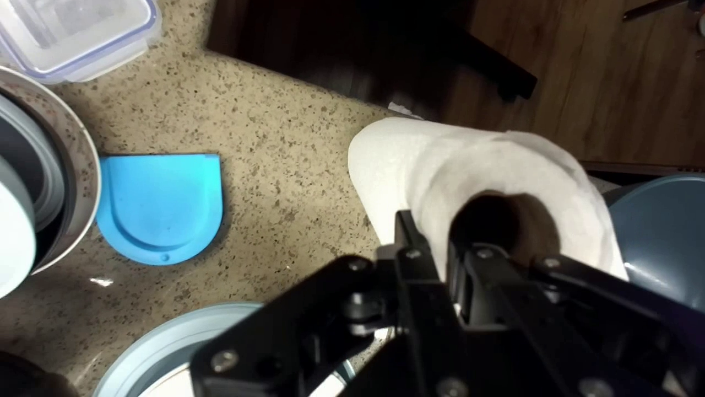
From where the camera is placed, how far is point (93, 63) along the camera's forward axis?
308 mm

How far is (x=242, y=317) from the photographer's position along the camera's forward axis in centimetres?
30.2

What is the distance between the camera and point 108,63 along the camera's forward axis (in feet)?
1.039

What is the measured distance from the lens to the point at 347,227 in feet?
1.412

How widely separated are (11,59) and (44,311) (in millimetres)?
220

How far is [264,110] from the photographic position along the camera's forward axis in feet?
1.294

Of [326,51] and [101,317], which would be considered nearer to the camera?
[101,317]

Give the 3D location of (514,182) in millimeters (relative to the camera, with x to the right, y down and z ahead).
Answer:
(65, -7, 165)

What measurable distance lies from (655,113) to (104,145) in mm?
1901

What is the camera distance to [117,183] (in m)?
0.365

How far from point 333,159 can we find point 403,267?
0.305 m

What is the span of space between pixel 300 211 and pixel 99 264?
191 mm

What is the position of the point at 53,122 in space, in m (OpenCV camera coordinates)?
(-0.244, -0.062, 0.326)

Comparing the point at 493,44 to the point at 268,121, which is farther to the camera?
the point at 493,44

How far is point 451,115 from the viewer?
1.371m

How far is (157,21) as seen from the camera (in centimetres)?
31.8

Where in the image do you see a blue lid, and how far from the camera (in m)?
(162, 206), 0.377 m

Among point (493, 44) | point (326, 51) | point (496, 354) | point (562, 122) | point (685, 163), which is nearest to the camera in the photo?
point (496, 354)
